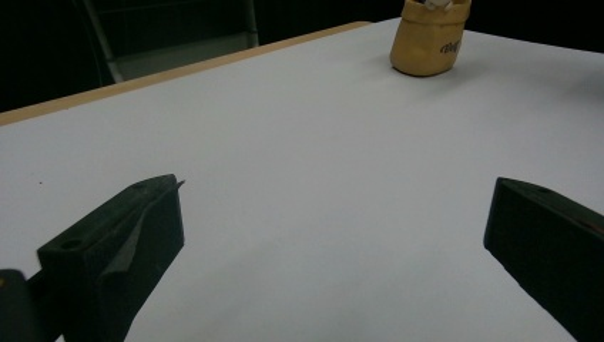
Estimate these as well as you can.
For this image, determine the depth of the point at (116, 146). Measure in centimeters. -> From the viewpoint of this photo, the point at (116, 146) is 27.6 centimeters away.
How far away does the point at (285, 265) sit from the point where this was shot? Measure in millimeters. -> In camera coordinates, the point at (285, 265) has a depth of 174 millimeters.
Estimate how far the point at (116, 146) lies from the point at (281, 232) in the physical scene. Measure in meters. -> The distance of the point at (281, 232) from the point at (116, 146) is about 0.186 meters.
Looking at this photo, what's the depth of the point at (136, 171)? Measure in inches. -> The depth of the point at (136, 171) is 9.7 inches.
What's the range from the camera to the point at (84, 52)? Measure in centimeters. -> The estimated depth of the point at (84, 52) from the camera is 138.3 centimeters.
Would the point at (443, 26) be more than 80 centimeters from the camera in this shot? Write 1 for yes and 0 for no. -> 0
